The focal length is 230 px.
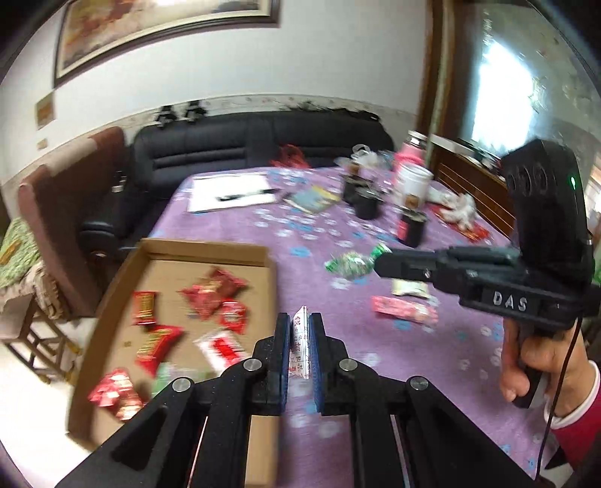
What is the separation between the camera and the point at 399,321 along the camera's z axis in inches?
11.13

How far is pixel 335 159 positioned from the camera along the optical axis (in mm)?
1392

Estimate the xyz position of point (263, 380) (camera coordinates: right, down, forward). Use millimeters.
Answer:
(-12, 45, 77)

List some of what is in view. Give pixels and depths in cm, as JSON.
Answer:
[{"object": "cardboard tray", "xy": [259, 250], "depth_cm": 32.3}]

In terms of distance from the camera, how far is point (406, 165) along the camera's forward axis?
0.491 meters

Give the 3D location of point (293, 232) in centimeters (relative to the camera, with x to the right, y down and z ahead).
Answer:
(-0.7, -4.9, 41.9)

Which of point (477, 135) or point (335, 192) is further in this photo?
point (477, 135)

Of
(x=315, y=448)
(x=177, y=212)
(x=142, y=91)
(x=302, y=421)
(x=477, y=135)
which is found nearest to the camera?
(x=315, y=448)

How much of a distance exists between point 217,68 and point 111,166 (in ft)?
3.159

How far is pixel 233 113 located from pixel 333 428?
1.654m

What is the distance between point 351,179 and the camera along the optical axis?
0.508 meters

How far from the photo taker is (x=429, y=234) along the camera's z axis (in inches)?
17.46

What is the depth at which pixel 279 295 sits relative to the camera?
1.001ft

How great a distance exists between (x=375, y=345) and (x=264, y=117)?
146.7 centimetres

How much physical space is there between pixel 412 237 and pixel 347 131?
1290 millimetres

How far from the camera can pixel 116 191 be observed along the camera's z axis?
1.036 meters

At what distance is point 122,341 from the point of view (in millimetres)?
207

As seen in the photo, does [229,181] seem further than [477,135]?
No
